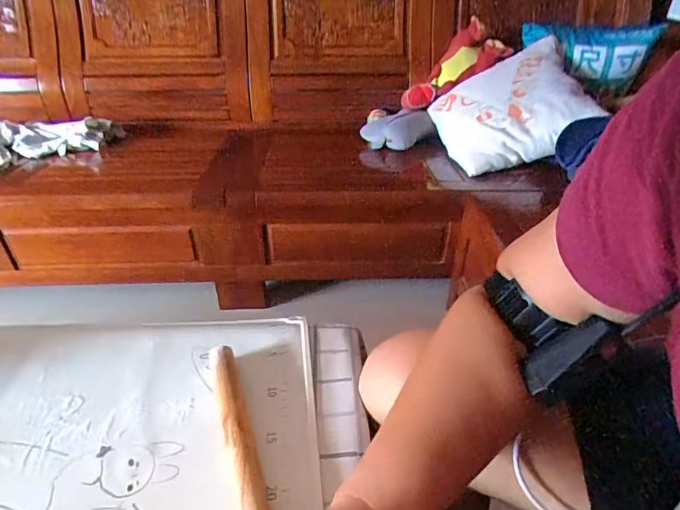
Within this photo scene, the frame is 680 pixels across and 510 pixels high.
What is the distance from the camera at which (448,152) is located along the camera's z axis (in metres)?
1.19

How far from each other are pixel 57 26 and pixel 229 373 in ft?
5.04

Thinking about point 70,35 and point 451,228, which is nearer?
point 451,228

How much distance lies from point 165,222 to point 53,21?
909 mm

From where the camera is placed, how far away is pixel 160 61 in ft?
4.72

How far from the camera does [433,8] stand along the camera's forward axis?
4.581 feet

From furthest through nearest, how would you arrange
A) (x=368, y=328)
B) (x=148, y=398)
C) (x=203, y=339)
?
(x=368, y=328) > (x=203, y=339) > (x=148, y=398)

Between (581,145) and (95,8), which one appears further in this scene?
(95,8)

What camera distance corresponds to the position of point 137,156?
1378 millimetres

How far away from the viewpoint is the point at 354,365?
1.562ft

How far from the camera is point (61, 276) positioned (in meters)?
1.18

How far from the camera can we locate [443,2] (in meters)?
1.41

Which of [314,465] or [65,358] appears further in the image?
[65,358]

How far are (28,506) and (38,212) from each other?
90.0 cm

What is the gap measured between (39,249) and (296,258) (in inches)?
25.07

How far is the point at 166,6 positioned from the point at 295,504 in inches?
56.79

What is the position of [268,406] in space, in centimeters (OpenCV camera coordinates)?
(-6.8, 14.3, 42.8)

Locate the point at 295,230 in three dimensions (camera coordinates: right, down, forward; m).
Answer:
(-0.107, -0.058, 1.075)

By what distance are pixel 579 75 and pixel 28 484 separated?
1.45 meters

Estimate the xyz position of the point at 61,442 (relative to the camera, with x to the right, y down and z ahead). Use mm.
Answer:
(-248, 167, 401)

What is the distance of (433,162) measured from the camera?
120.1 cm

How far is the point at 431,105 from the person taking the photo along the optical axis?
130.4 cm

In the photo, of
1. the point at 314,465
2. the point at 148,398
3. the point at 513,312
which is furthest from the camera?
the point at 148,398
